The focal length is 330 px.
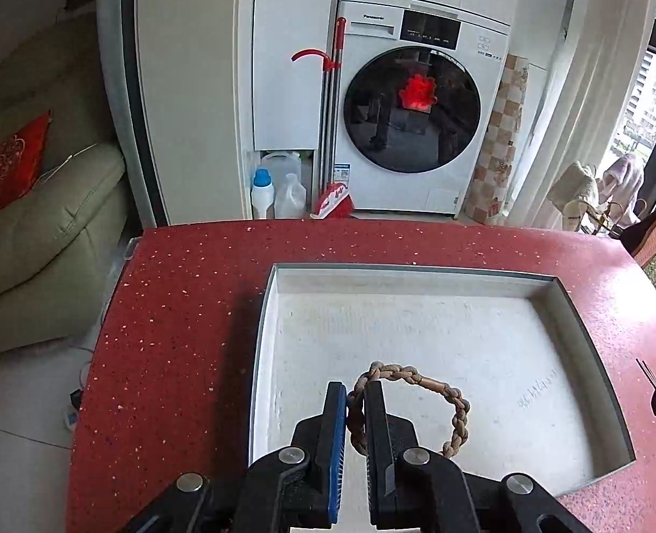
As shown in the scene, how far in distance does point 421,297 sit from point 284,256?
0.477 feet

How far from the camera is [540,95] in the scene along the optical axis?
1099 millimetres

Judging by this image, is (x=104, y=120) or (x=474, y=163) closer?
(x=104, y=120)

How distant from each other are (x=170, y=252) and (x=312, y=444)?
0.323m

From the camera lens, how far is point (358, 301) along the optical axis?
11.56 inches

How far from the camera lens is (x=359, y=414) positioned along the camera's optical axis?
4.60 inches

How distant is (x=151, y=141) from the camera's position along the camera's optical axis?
0.774m

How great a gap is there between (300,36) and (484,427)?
3.635 feet

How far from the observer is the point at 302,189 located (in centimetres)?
116.8

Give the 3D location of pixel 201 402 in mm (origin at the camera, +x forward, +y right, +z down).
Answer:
(221, -98, 99)

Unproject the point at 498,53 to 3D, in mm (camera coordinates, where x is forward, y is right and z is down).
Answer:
(863, 560, -771)

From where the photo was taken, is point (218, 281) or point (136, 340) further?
point (218, 281)

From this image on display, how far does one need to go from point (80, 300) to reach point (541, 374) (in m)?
0.941

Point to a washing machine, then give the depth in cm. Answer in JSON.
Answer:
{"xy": [406, 117], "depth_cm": 105.5}

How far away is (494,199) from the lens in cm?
132.0

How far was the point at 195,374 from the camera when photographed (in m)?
0.238

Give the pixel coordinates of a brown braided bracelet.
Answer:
(438,385)

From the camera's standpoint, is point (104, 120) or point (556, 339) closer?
point (556, 339)

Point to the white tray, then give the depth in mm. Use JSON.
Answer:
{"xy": [406, 283], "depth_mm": 292}

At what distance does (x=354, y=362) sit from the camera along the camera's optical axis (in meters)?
0.249
